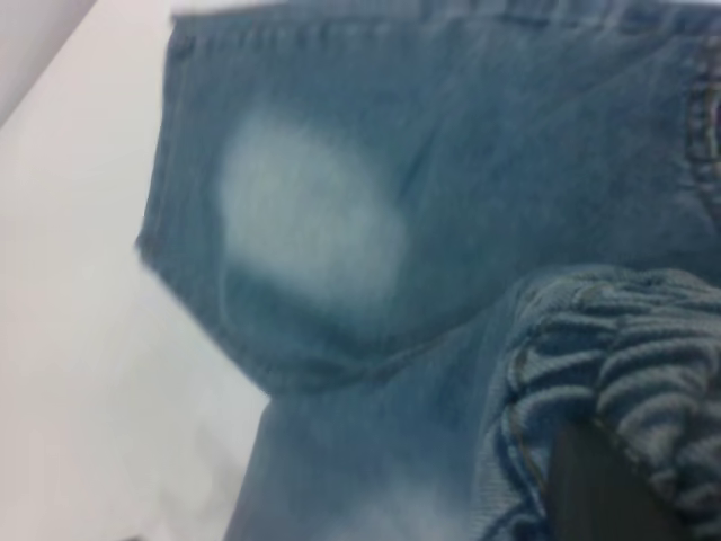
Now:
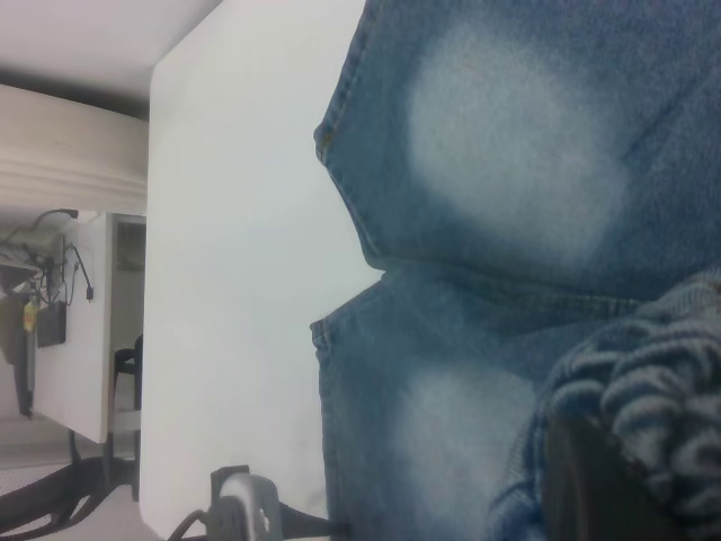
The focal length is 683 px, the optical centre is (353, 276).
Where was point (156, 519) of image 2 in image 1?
out of view
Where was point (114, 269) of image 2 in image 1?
out of view
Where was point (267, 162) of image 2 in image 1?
[81, 246]
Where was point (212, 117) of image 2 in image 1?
[20, 220]
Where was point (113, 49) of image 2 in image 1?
out of view
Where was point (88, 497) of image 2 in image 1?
out of view
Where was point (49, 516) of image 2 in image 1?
out of view
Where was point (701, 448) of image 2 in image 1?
on the gripper
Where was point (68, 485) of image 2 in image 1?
out of view
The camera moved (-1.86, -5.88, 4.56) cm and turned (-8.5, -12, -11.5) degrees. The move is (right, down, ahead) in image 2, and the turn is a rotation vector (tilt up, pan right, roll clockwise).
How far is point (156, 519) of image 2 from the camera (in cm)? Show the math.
In image 1: out of view, so can't triangulate
Estimated depth: about 87.3 cm
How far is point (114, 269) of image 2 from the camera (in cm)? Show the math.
In image 1: out of view, so can't triangulate
Estimated depth: about 174.0 cm
